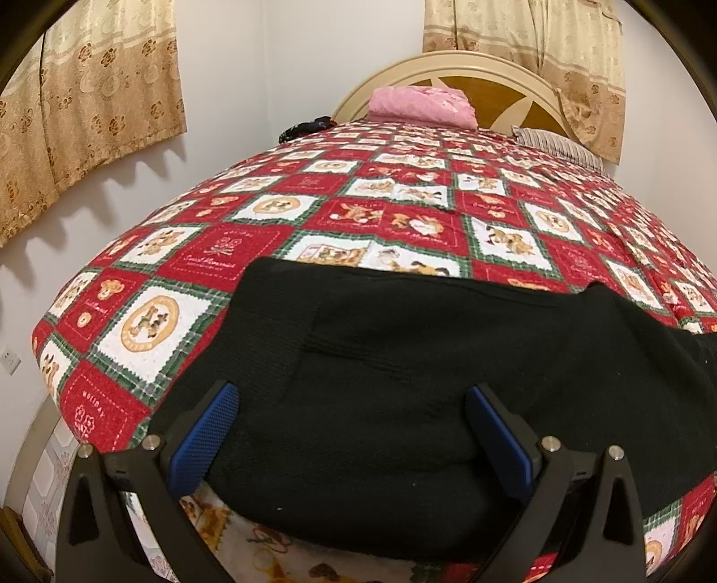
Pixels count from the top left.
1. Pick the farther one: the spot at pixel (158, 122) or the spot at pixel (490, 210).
the spot at pixel (158, 122)
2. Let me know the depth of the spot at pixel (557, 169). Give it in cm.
about 61.1cm
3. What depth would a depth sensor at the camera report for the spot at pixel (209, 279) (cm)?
about 18.8cm
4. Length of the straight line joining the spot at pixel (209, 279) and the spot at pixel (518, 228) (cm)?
about 30.6cm
